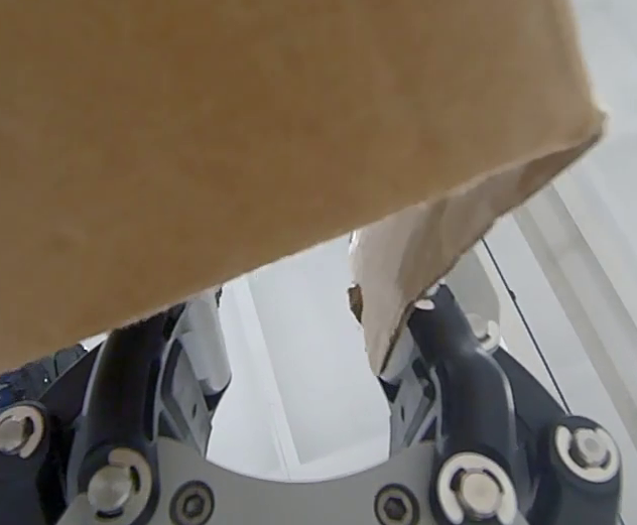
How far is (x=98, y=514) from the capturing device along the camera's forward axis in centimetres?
6.3

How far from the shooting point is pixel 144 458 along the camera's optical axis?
0.07 meters

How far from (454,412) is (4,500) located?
6.6 centimetres

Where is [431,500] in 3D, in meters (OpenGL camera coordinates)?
(0.014, -0.030, -0.067)

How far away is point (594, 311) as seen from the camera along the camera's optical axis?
368.9cm

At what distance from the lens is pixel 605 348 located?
3.64 metres

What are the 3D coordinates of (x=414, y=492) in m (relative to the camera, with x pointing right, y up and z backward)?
(0.012, -0.029, -0.068)

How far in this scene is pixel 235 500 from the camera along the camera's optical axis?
0.07 metres

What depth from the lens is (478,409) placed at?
77mm

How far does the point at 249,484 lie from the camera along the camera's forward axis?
6.8 centimetres

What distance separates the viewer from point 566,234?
3820 mm

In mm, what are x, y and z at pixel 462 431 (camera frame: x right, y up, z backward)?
(20, -23, -74)

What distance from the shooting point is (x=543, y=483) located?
74mm
